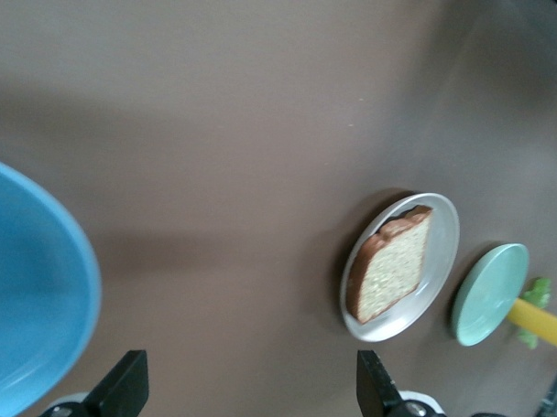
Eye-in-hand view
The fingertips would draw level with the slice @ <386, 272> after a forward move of 21 cm.
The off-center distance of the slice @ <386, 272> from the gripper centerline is 13 cm to the right.
